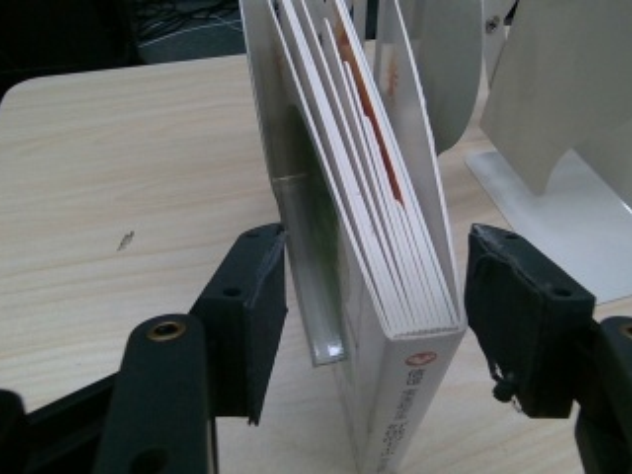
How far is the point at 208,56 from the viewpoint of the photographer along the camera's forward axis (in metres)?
1.429

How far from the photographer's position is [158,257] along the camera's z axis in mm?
258

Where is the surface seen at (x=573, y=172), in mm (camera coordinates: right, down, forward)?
(185, -46, 296)

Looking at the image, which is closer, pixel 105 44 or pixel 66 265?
pixel 66 265

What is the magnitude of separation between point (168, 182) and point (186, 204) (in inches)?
1.04

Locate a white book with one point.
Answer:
[411,380]

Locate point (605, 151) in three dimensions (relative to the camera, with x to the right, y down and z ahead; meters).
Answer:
(0.200, -0.059, 0.283)

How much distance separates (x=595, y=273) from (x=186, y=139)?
292mm

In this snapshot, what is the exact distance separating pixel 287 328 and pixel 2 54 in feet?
4.414

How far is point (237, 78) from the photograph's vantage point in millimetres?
387

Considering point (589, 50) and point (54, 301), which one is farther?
point (54, 301)

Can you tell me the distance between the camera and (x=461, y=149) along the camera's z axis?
0.318 meters

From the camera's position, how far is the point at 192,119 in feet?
1.140

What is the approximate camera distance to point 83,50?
124.2 centimetres

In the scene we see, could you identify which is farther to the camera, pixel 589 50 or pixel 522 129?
pixel 522 129

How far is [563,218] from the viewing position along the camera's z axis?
0.268 metres

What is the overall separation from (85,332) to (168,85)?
0.237m

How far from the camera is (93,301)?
0.240 m

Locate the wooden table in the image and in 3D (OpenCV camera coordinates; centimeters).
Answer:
(91, 168), at (-15.8, -4.8, 31.2)
